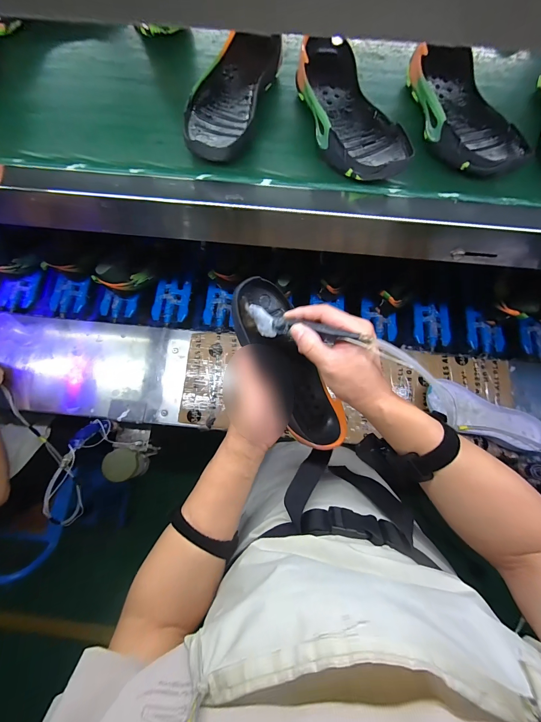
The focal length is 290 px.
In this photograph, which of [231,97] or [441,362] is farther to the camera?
[441,362]

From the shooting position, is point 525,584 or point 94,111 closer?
point 525,584

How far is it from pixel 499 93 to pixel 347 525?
0.664 meters

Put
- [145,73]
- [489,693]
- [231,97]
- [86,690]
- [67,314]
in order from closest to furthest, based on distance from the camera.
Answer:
[489,693] < [86,690] < [231,97] < [145,73] < [67,314]

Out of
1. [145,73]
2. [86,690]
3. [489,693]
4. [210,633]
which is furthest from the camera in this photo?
[145,73]

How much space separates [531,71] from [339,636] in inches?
29.06

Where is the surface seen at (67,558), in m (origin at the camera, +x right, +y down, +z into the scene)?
(-0.750, 0.729, 1.087)

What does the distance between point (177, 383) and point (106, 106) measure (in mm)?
520

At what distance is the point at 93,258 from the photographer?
29.73 inches

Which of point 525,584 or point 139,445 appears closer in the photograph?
point 525,584

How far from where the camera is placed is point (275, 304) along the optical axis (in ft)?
1.314

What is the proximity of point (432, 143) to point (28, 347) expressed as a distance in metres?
0.949

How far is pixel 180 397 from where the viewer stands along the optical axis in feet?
2.360

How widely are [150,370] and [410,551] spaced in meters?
0.646

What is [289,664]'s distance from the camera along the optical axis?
0.557 feet

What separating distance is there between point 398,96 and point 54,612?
1707 millimetres

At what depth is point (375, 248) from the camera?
2.670 feet

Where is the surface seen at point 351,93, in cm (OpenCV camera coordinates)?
(11.3, -36.9, 40.7)

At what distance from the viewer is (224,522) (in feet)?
1.178

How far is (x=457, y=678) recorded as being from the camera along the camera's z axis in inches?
6.31

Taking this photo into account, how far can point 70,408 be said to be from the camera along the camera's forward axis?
0.711 metres

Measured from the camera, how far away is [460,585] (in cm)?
25.5

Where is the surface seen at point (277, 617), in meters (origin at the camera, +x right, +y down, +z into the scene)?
(0.005, 0.171, 0.197)
